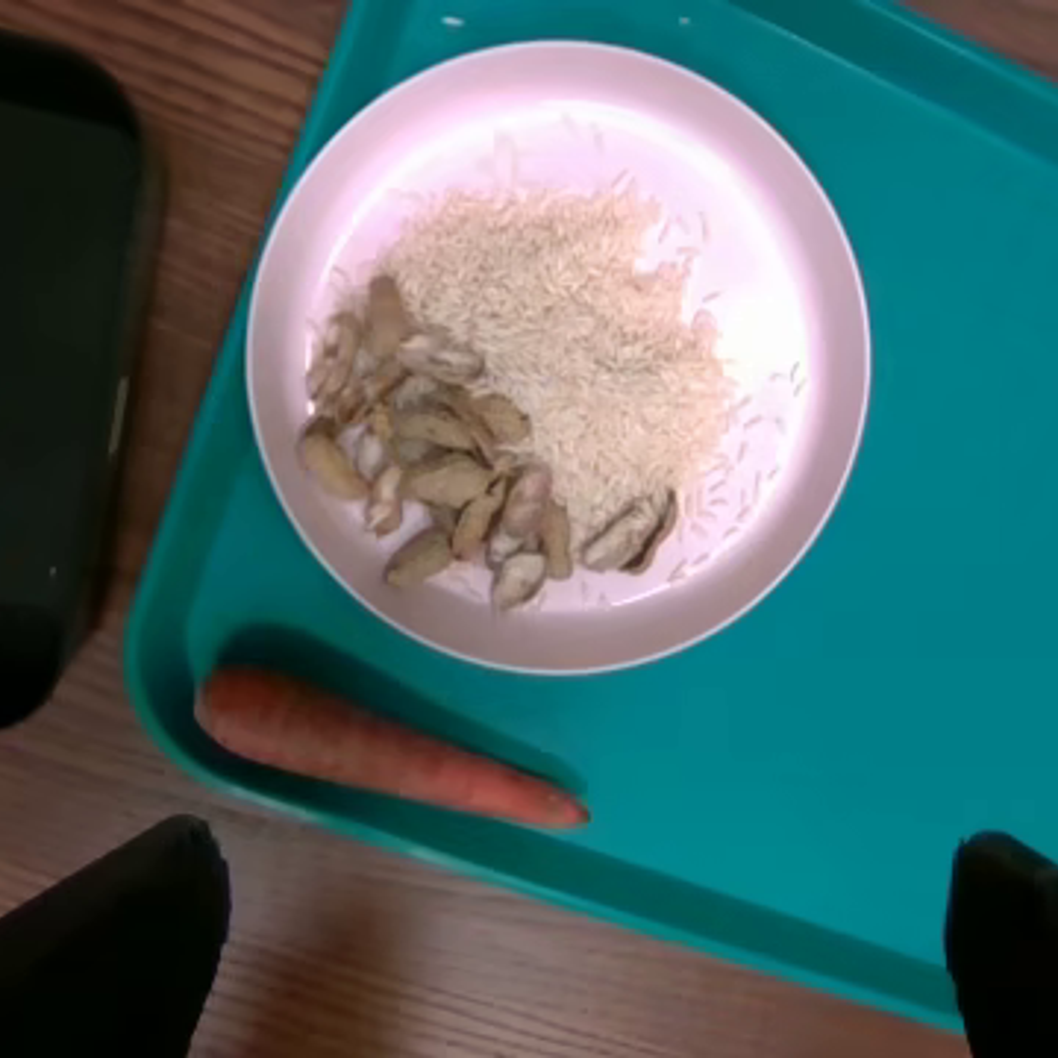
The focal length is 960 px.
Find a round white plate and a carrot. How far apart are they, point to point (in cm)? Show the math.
Round white plate: pixel (565, 116), depth ≈ 28.7 cm
Carrot: pixel (277, 721), depth ≈ 28.5 cm
Offset across the image ≈ 20.1 cm
Depth offset = 28.7 - 28.5 = 0.2 cm
Straight-line distance = sqrt(offset across the image^2 + depth offset^2) = sqrt(20.1^2 + 0.2^2) = 20.1 cm
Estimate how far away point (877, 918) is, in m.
0.347
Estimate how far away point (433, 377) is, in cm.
28.4
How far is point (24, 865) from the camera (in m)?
0.310
